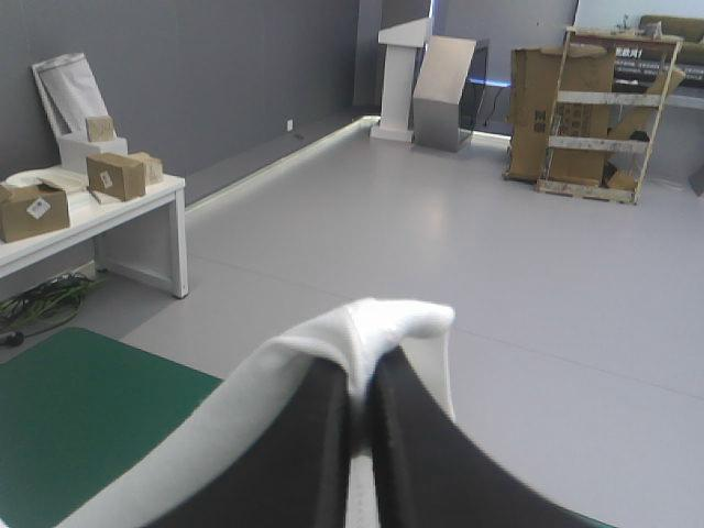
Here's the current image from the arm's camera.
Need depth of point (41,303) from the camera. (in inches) 98.3
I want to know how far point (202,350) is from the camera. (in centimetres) 233.5
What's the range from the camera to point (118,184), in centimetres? 224.8
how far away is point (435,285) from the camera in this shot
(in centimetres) 298.1
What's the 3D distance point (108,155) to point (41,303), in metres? 0.769
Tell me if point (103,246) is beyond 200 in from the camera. No.
